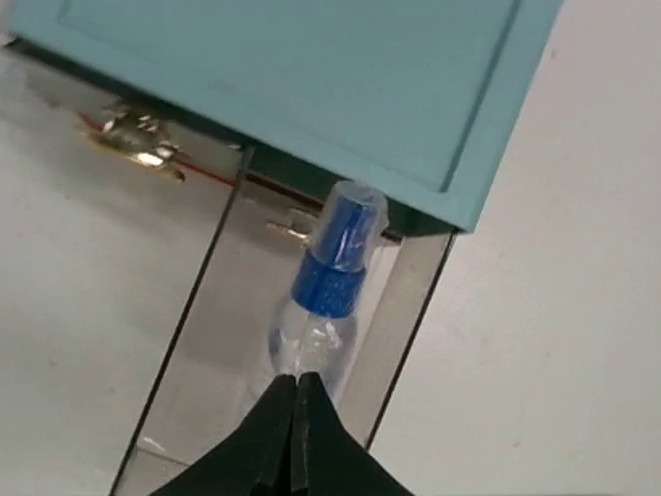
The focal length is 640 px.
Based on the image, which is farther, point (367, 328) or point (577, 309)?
point (577, 309)

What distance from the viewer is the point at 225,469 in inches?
3.43

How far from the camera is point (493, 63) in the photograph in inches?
8.82

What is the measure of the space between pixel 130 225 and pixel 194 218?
0.112 feet

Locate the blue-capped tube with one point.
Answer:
[322, 293]

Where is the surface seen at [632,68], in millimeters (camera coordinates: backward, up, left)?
(-401, 109, -184)

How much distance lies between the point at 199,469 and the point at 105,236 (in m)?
0.272

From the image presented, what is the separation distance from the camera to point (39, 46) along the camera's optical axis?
19.7 cm

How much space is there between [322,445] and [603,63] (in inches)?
14.62

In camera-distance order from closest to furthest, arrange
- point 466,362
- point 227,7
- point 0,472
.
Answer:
point 227,7 → point 0,472 → point 466,362

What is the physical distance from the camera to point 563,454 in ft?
1.267

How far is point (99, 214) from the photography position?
33.8cm

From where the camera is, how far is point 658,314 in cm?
40.1

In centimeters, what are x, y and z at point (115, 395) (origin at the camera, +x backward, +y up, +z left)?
(-33.6, -7.9, 11.6)

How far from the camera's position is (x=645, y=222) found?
40.0 cm

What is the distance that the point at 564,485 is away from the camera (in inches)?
15.19

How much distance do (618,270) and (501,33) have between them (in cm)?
22.6

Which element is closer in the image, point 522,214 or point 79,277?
point 79,277
